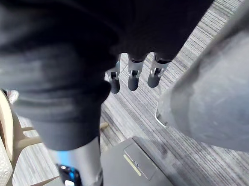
Depth of the cream slotted plastic laundry basket located at (x=2, y=151) from the viewer in mm? Digits only.
369
Can you tell how far the surface at (x=100, y=104) is from the camera in mm? Digits only.
62
How far is the surface at (x=32, y=174) from where the picture was taken in mm? Digits only.
1185
Work out how far the surface at (x=77, y=170) is from the camera's viewpoint. Use mm. Digits only.
61
Which is closer to where the photo was taken from, the surface at (x=205, y=156) or the surface at (x=96, y=153)?
surface at (x=96, y=153)
Depth to the surface at (x=16, y=150), please. Use mm. Digits only.
367
